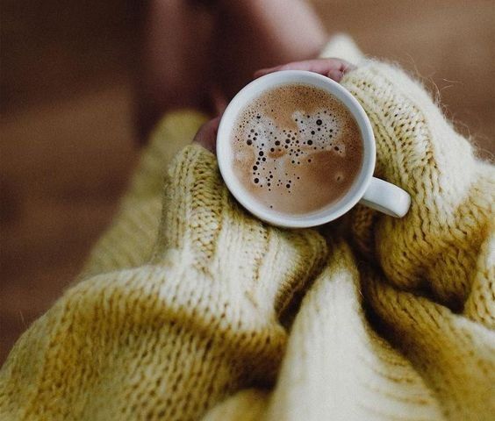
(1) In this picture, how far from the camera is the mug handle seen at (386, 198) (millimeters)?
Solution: 444 millimeters.
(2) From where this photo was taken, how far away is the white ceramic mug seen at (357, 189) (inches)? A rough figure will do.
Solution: 18 inches.
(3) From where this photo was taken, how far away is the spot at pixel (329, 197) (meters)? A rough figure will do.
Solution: 0.47 meters.
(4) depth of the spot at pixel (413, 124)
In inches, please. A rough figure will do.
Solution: 18 inches.
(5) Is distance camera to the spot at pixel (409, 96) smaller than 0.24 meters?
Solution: No.
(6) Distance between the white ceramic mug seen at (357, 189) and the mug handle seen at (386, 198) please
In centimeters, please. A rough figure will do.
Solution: 2 centimeters.
